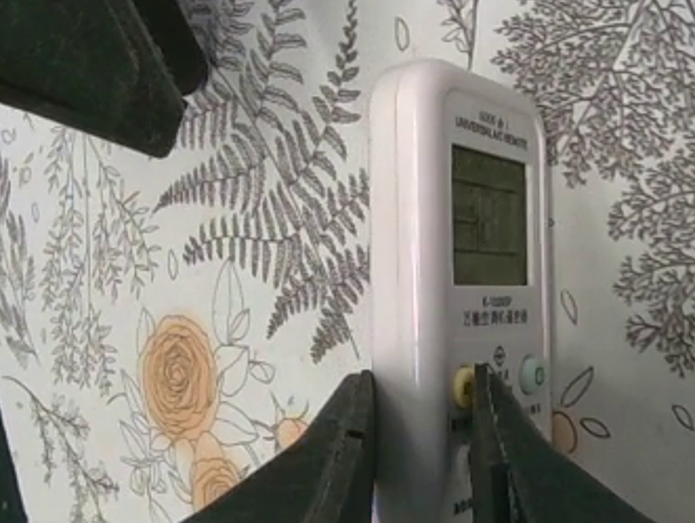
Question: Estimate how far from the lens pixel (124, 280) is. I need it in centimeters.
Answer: roughly 29 centimeters

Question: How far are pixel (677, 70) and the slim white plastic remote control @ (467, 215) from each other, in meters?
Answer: roughly 0.05 meters

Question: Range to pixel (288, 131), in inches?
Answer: roughly 9 inches

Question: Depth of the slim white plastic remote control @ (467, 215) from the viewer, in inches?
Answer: roughly 6 inches

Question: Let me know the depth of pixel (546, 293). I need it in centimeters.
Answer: roughly 17 centimeters

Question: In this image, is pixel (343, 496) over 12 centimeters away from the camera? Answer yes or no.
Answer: no

